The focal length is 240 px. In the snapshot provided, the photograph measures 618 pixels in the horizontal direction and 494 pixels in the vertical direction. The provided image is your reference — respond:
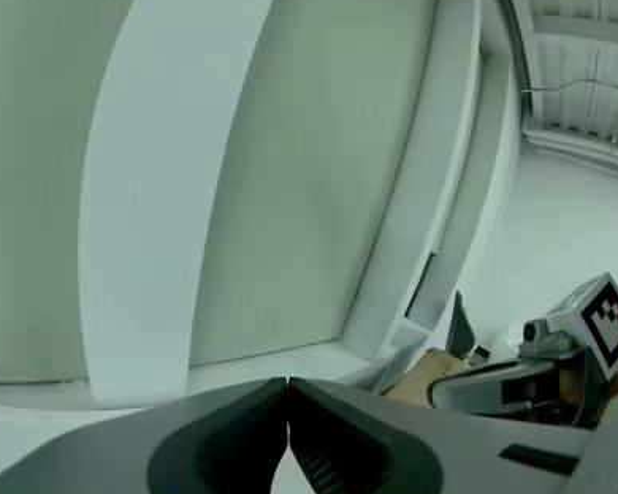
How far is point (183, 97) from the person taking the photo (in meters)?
0.299

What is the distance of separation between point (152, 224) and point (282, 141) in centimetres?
42.7

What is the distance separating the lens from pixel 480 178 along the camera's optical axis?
5.021 feet

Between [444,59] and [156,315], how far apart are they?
144.0 centimetres

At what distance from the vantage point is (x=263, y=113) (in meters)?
0.564

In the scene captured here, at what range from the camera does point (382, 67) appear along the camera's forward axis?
773mm

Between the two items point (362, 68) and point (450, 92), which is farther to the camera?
point (450, 92)

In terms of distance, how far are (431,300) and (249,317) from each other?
4.894 feet

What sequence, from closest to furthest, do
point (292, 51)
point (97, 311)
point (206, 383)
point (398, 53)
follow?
point (97, 311), point (292, 51), point (206, 383), point (398, 53)

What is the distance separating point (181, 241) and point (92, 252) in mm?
143

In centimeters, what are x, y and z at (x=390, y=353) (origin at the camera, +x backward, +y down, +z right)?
(-122.0, 57.8, 45.3)

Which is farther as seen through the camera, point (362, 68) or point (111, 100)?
point (362, 68)

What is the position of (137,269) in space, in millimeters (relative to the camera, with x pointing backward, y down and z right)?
(-333, 36, -279)

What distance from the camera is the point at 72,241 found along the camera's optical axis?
1.208 ft

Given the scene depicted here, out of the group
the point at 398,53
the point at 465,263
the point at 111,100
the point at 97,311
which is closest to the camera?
the point at 111,100

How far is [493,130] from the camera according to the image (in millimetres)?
1460

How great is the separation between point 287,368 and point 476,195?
167.9 cm

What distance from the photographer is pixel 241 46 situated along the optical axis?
1.060 ft

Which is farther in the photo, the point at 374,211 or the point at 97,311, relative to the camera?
the point at 374,211

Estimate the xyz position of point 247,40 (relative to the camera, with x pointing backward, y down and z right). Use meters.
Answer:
(-0.324, -0.349, -0.093)

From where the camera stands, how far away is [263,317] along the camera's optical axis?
80.1cm

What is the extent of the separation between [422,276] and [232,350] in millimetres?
1542

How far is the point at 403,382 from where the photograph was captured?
80.5 centimetres
